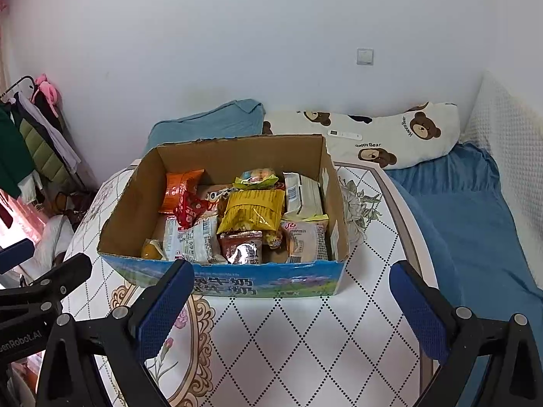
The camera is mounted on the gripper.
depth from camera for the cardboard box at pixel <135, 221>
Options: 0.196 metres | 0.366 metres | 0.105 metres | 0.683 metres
0.366 metres
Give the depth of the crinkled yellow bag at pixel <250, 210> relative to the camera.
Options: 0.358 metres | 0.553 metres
0.358 metres
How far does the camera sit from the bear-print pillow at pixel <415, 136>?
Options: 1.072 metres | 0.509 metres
1.072 metres
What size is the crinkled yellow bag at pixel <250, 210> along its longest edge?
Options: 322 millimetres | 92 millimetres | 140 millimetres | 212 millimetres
92 millimetres
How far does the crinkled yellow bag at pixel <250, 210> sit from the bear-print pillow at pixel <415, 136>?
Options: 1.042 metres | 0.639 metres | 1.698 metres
1.042 metres
